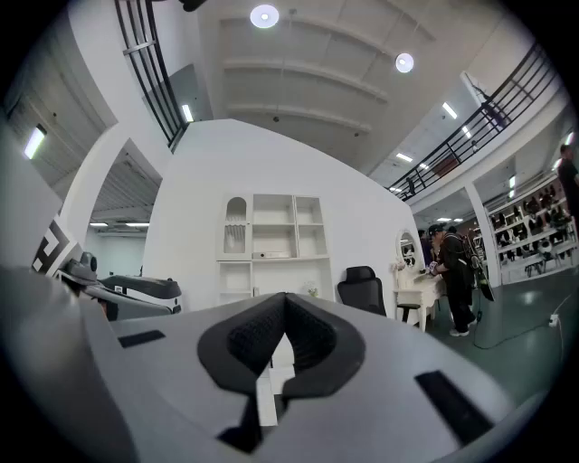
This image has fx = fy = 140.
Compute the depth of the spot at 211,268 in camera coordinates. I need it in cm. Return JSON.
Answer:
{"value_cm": 119.1}
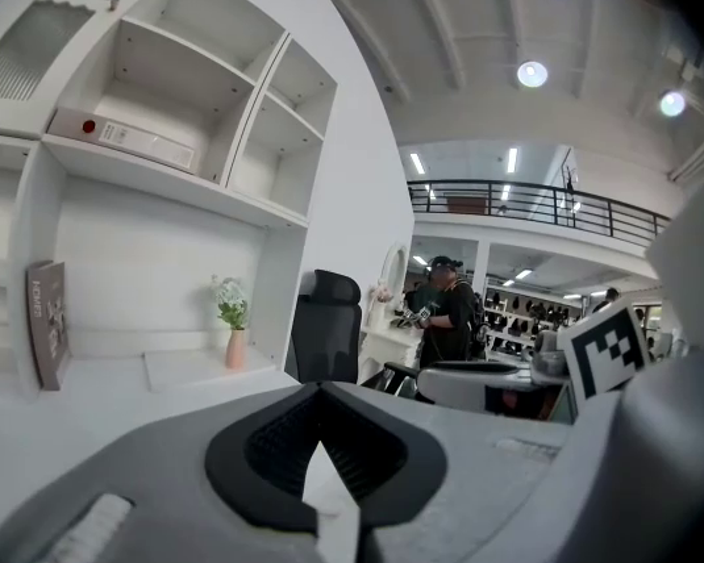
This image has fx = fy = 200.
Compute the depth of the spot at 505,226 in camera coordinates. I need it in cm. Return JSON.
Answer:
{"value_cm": 326.7}
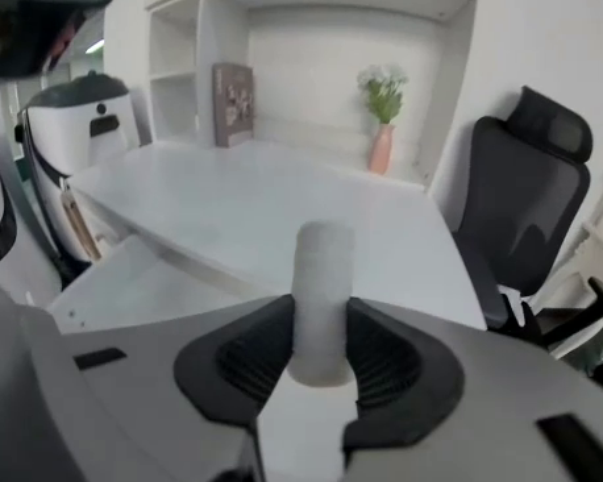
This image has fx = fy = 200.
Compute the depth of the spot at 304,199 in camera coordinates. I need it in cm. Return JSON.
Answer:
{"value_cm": 39.2}
